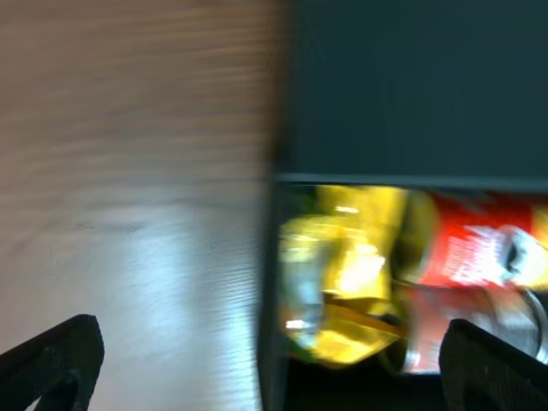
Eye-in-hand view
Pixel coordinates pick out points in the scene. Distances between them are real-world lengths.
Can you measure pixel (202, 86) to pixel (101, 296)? 17.3 cm
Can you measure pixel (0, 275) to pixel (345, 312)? 24.6 cm
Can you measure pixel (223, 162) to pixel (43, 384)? 19.7 cm
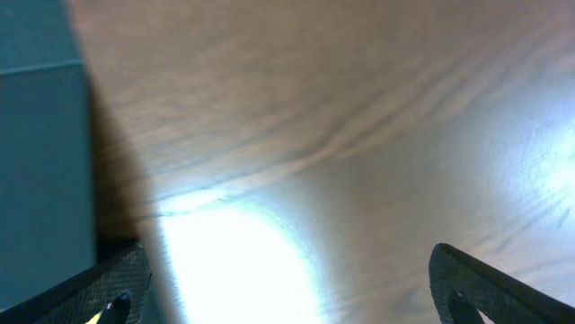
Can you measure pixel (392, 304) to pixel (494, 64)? 27.9 cm
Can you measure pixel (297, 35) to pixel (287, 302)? 27.5 cm
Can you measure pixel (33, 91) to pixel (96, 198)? 10.2 cm
